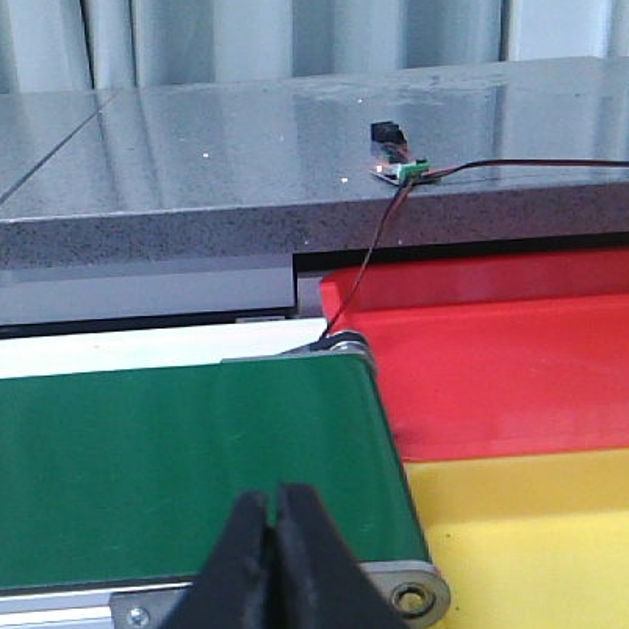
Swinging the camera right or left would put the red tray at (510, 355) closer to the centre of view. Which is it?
right
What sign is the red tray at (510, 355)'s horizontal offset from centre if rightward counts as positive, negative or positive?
positive
